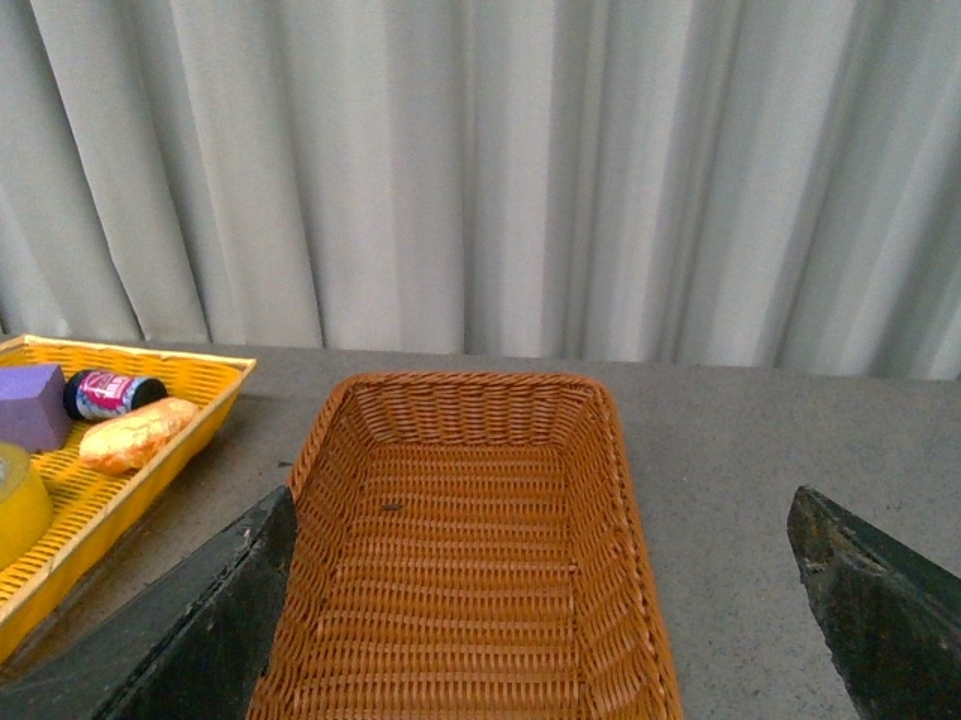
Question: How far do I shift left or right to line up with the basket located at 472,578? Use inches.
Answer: Left: 0.6 inches.

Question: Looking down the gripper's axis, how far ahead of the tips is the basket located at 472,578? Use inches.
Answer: 8.1 inches.

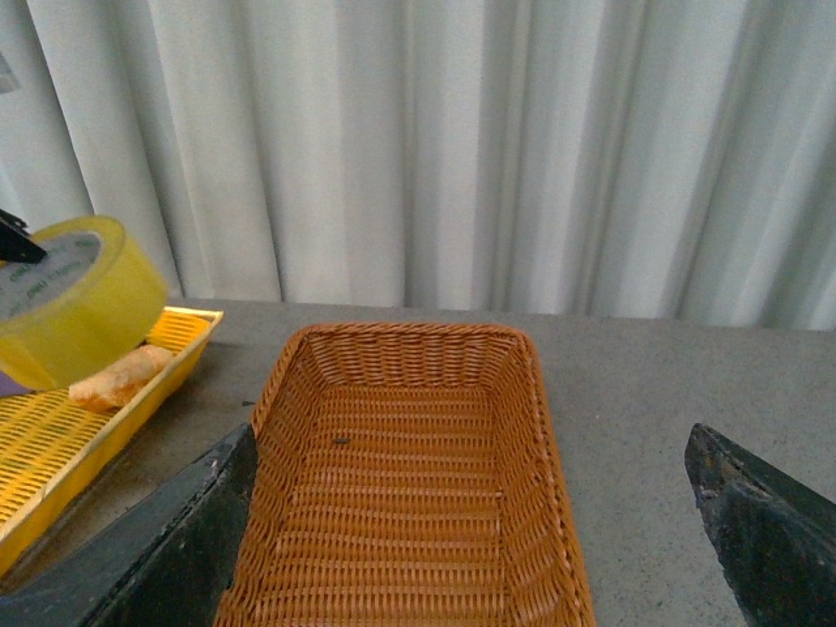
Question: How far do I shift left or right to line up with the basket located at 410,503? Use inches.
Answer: Left: 0.6 inches.

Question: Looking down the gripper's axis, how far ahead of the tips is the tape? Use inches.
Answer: 7.8 inches.

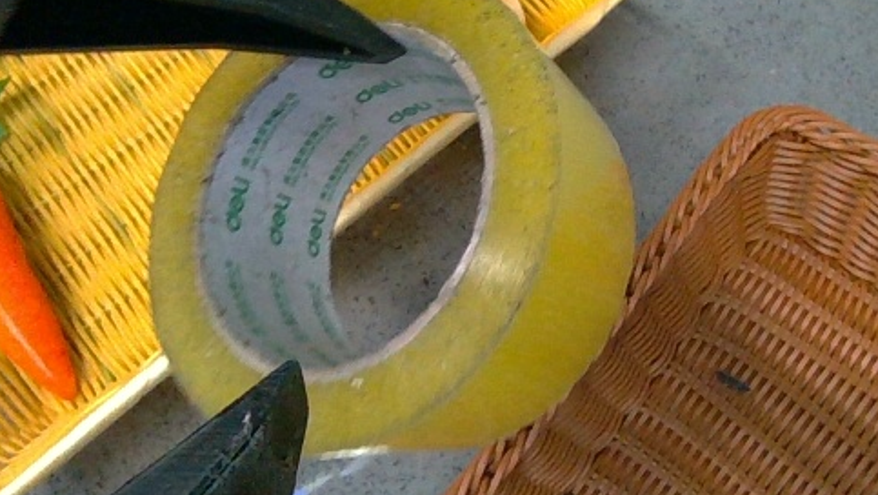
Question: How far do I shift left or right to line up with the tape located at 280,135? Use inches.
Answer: Left: 2.9 inches.

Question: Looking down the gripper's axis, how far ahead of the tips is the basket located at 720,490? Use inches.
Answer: 5.4 inches.

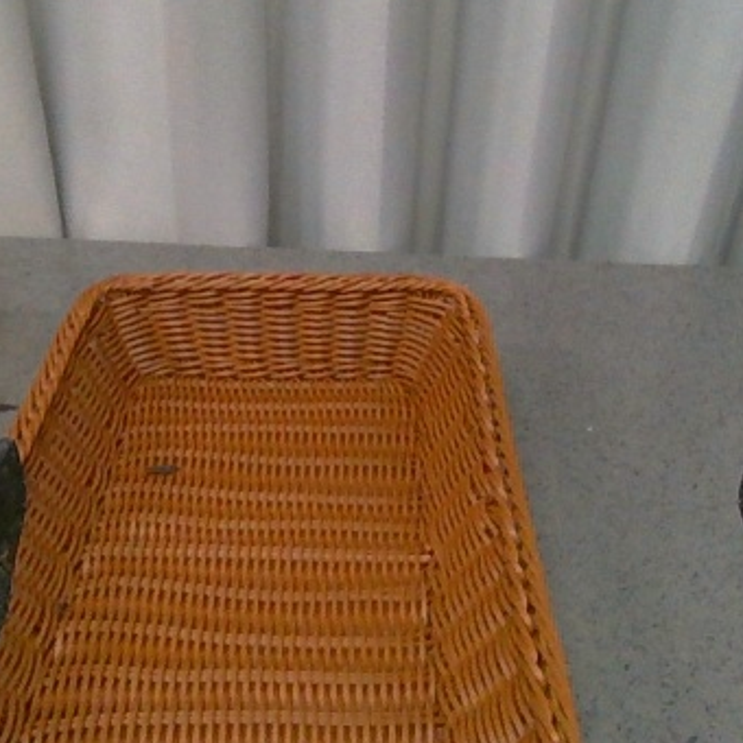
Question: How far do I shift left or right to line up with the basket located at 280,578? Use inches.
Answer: Left: 0.6 inches.

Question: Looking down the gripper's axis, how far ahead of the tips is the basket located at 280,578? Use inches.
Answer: 8.0 inches.

